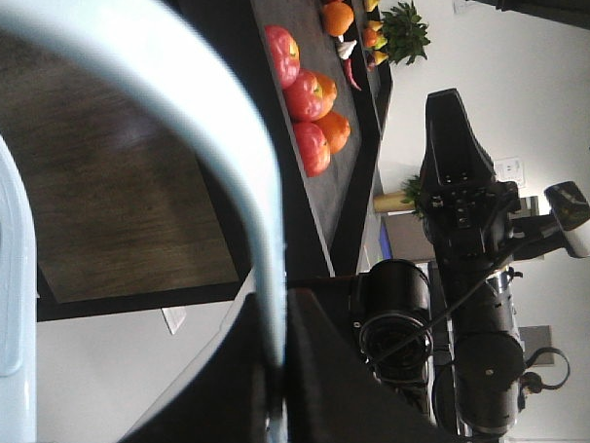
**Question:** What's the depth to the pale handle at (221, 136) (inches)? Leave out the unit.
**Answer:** 2.9

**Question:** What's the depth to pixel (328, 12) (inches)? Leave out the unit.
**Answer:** 55.9

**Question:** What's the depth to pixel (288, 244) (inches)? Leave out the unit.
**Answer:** 32.3

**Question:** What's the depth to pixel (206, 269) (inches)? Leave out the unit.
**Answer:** 36.4

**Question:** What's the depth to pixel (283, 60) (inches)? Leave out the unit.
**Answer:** 30.9

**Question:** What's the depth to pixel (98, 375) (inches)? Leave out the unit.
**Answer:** 53.9

